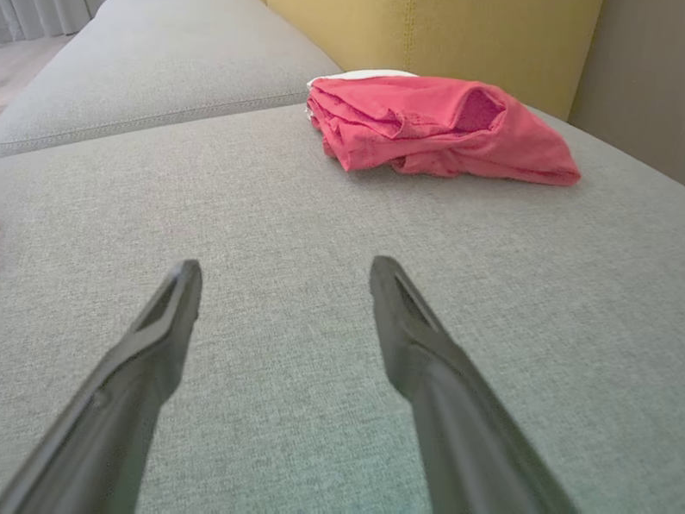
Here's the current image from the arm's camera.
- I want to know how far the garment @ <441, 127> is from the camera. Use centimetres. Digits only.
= 26.2
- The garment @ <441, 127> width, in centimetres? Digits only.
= 6.7
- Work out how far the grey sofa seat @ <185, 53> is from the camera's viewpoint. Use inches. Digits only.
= 27.0
